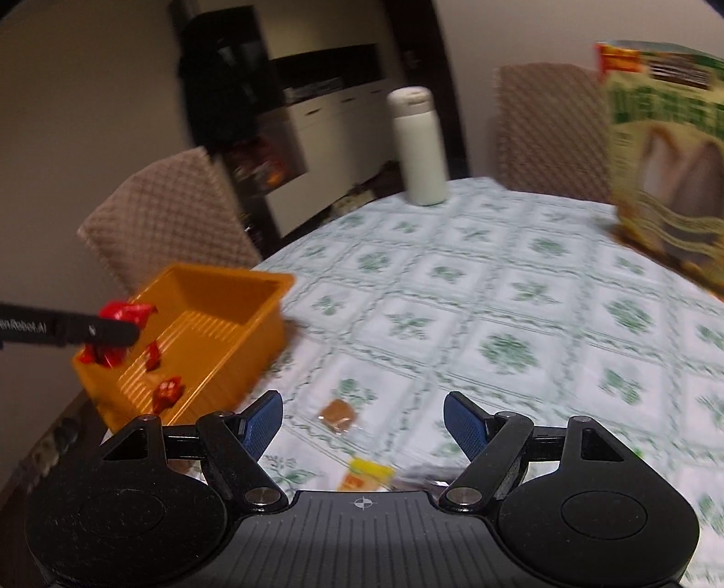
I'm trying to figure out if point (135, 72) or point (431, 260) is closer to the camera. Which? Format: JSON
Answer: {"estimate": "point (431, 260)"}
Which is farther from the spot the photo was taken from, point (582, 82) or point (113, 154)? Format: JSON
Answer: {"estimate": "point (113, 154)"}
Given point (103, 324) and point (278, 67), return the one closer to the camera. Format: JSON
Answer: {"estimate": "point (103, 324)"}
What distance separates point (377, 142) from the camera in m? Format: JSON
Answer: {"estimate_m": 2.72}
